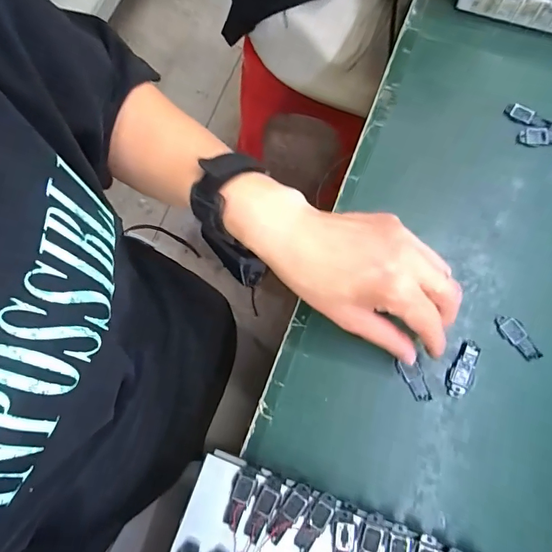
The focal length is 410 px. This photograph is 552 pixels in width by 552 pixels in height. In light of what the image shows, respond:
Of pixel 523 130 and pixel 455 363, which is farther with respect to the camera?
pixel 523 130

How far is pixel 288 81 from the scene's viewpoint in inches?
27.24

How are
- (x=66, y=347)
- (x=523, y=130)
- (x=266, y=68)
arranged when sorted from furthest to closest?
(x=266, y=68)
(x=523, y=130)
(x=66, y=347)

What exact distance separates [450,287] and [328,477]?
0.523 ft

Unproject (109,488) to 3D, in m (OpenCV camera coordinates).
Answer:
(-0.147, 0.186, 0.357)

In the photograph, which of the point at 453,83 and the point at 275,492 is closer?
the point at 275,492

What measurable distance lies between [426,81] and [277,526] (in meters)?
0.387

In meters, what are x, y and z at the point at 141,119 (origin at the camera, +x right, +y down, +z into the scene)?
(-0.105, -0.122, 0.317)

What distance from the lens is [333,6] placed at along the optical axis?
556mm

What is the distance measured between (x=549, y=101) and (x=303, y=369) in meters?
0.317

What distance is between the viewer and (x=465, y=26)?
38.9 centimetres

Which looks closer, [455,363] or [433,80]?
[455,363]

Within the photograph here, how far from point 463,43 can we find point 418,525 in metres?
0.411

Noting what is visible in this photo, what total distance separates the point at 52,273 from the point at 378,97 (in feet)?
1.027

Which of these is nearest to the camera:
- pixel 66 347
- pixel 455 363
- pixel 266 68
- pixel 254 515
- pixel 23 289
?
pixel 23 289

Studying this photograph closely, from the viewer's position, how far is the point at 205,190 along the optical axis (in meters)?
0.284

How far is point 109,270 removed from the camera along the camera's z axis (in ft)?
0.824

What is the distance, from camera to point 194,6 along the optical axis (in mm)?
1292

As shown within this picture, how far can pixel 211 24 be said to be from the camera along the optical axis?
1320 mm

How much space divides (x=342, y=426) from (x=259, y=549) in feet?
0.320

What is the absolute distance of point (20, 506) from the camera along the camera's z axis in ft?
0.752

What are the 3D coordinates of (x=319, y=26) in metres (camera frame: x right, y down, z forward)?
(0.061, -0.344, 0.561)

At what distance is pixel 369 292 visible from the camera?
24.4 centimetres
